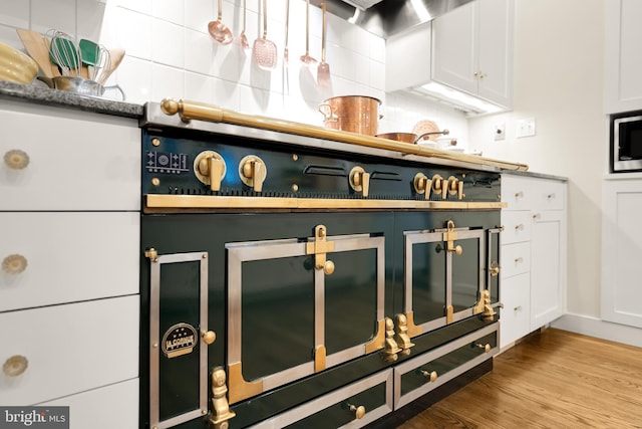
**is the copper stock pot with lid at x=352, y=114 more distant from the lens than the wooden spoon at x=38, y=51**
Yes.

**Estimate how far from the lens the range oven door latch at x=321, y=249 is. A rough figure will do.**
1.4 meters.

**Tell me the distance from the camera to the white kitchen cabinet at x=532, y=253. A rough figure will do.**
2.6 meters.

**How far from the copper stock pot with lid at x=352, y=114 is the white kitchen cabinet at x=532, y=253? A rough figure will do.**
1.5 meters.

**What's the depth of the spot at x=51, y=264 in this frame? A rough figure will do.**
1.0 meters.

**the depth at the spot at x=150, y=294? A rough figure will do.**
1.1 meters.

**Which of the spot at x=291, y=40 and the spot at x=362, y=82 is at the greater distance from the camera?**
The spot at x=362, y=82.

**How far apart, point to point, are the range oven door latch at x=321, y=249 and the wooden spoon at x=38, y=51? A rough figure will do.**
1.1 meters.

